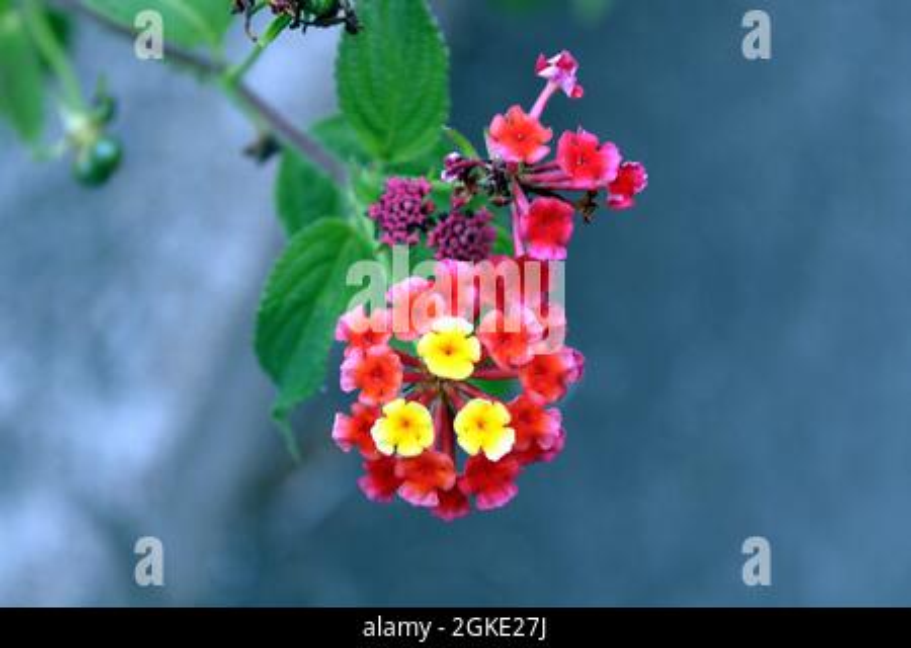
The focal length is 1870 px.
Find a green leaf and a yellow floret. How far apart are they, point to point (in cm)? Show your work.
Green leaf: pixel (306, 310), depth ≈ 24.9 cm
Yellow floret: pixel (484, 430), depth ≈ 21.6 cm
Difference in the image plane ≈ 2.7 cm
Depth difference = 24.9 − 21.6 = 3.3 cm
Straight-line distance = √(difference in the image plane² + depth difference²) = √(2.7² + 3.3²) = 4.3 cm
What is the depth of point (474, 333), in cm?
22.0
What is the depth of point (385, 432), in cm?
21.6
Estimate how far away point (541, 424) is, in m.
0.219
